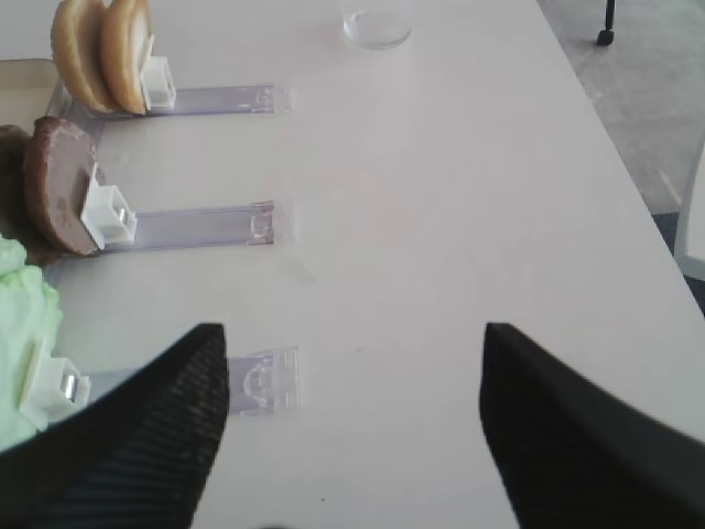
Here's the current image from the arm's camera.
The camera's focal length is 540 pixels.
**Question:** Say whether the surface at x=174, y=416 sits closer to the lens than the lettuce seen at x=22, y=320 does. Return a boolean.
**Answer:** true

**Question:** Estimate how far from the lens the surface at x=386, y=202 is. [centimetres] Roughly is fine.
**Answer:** 39 centimeters from the camera.

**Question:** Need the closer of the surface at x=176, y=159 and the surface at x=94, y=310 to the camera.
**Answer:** Closer: the surface at x=94, y=310

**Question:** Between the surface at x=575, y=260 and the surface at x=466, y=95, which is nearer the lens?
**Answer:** The surface at x=575, y=260 is closest.

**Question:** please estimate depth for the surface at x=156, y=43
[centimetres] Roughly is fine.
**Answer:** Roughly 49 centimeters.

